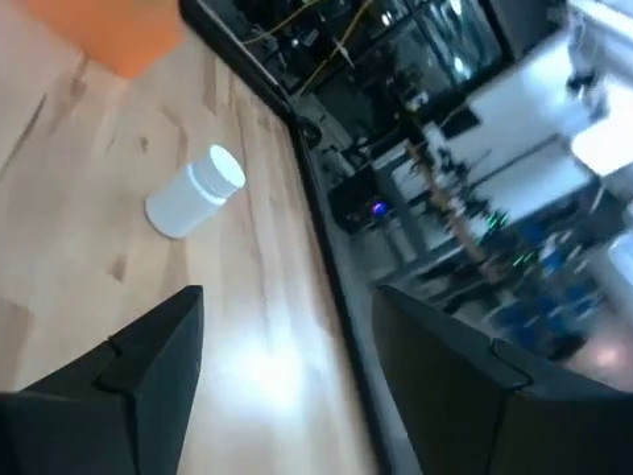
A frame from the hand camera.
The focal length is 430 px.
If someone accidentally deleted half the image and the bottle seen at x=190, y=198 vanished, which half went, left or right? Left
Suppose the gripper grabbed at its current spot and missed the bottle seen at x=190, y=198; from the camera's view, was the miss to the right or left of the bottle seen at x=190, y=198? Right
